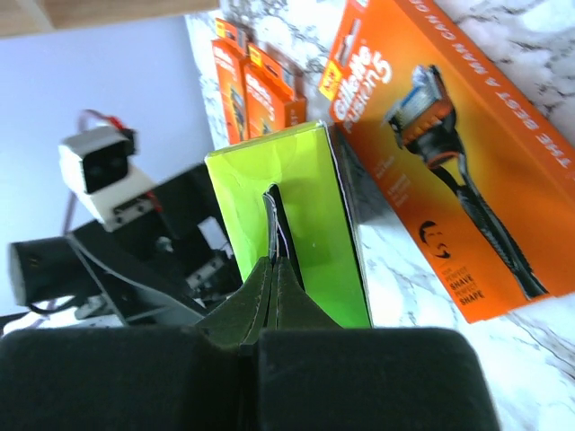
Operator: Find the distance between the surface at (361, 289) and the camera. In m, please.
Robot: It's about 0.16 m away.
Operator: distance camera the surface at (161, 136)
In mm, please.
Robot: Roughly 770 mm.
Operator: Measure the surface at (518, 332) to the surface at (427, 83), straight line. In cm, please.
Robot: Best guess: 15 cm.
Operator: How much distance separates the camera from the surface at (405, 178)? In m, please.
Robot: 0.22 m from the camera.
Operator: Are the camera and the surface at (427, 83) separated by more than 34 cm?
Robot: no
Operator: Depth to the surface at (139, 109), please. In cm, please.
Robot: 72 cm or so.
